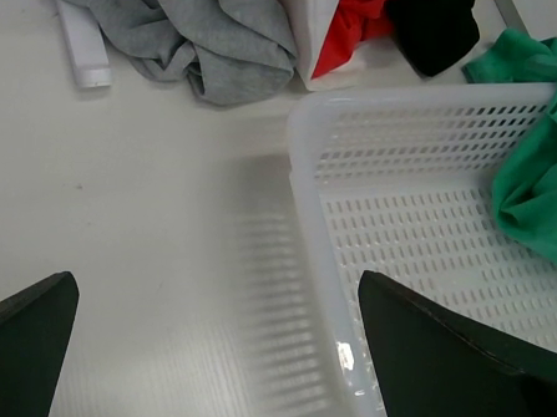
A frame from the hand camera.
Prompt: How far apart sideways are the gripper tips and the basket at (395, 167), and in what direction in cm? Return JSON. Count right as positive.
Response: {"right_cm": 15}

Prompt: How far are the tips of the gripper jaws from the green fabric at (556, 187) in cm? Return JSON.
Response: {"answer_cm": 37}

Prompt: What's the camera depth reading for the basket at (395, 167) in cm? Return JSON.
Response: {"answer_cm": 43}

